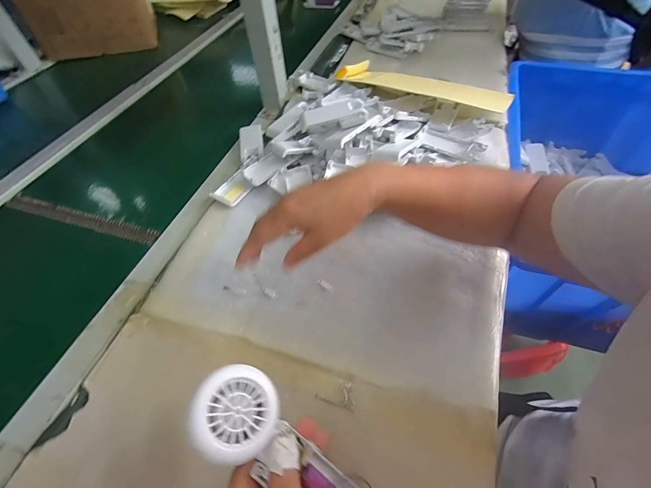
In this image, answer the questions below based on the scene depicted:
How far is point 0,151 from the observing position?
71.7cm

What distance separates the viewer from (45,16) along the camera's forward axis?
77.6 centimetres

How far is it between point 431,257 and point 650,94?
667mm

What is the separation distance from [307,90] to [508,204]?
1.547ft

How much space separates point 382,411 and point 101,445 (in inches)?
10.53

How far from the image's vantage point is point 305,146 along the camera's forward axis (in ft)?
1.658

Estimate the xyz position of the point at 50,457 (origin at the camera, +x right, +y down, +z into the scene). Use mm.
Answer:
(-254, 197, 302)

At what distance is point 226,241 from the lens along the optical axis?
447 millimetres

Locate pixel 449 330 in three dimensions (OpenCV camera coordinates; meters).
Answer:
(0.136, 0.095, 0.358)

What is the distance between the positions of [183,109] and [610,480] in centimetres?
111.0

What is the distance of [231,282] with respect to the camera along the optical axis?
0.406 metres

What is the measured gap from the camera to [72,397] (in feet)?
1.097

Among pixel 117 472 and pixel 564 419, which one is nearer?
pixel 117 472

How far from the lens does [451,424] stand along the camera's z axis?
303 millimetres

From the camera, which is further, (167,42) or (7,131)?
(167,42)

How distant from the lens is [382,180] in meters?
0.297

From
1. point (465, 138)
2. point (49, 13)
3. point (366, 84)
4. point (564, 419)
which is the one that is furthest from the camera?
point (49, 13)

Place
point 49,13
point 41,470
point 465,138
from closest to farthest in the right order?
point 41,470 < point 465,138 < point 49,13

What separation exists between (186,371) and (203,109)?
0.864 metres

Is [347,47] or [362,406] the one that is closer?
[362,406]

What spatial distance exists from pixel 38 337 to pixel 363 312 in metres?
0.427

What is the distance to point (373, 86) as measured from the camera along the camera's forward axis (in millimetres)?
597

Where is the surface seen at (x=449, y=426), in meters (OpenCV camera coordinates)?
(0.114, 0.168, 0.302)
